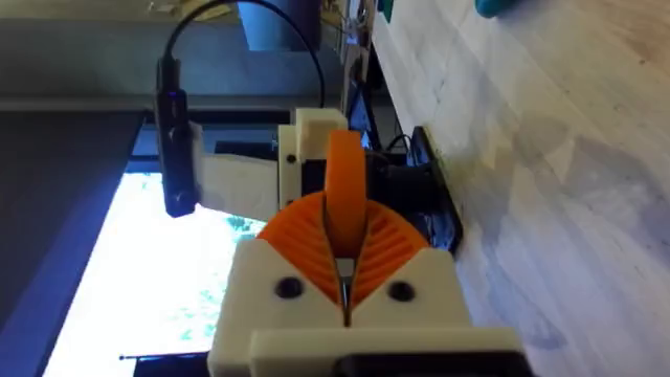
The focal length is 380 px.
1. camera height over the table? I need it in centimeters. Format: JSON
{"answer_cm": 18.9}
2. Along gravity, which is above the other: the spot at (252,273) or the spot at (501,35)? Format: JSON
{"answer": "spot at (252,273)"}
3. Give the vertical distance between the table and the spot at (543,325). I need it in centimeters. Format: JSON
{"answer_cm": 0.0}
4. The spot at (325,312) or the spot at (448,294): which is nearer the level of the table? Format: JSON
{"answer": "spot at (448,294)"}
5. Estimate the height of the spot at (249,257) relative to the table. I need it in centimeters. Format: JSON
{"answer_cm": 20.3}
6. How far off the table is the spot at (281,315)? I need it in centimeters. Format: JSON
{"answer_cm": 19.3}
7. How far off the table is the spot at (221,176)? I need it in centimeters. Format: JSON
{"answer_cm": 25.6}
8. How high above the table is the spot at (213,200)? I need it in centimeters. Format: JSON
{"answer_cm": 26.5}
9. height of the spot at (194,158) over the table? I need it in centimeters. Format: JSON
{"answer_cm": 28.2}
